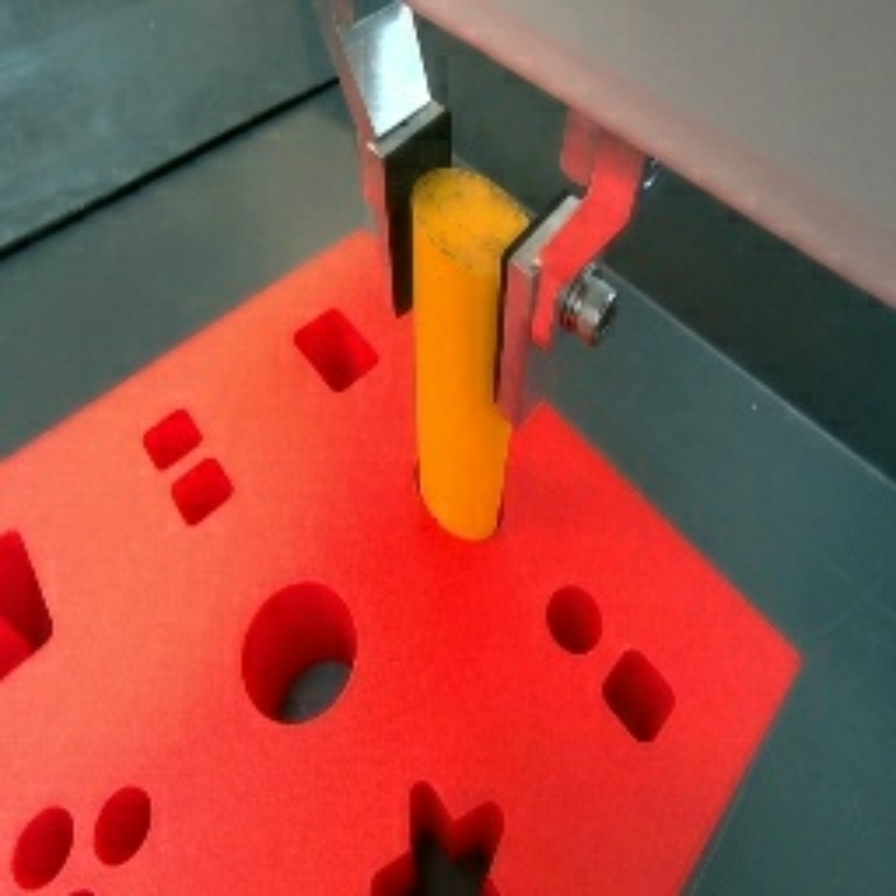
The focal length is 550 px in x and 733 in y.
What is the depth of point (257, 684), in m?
0.179
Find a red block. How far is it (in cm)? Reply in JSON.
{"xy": [575, 698], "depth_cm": 16.4}
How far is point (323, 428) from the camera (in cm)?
21.1
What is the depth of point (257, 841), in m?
0.144
